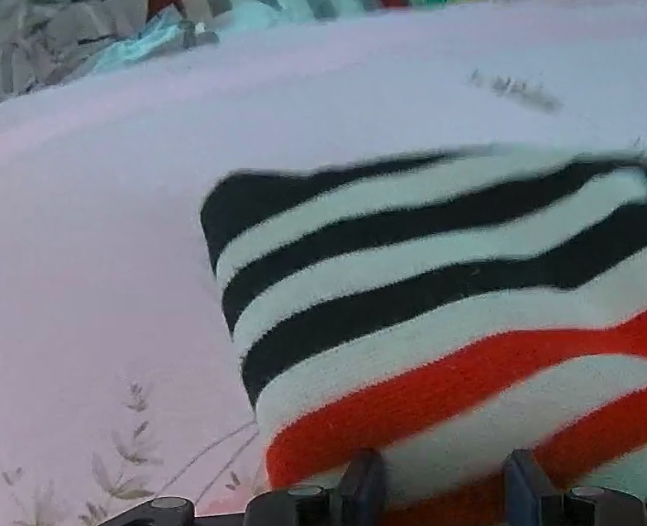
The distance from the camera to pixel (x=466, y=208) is 8.9 in.
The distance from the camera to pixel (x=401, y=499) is 5.7 in.
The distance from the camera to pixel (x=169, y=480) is 8.2 in.
